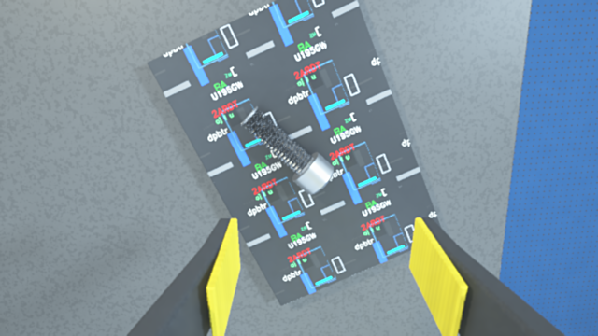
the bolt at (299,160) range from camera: 22.5 cm
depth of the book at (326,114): 23.8 cm
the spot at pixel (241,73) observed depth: 22.8 cm
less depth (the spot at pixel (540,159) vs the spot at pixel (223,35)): The spot at pixel (223,35)
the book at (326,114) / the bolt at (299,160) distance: 3.8 cm
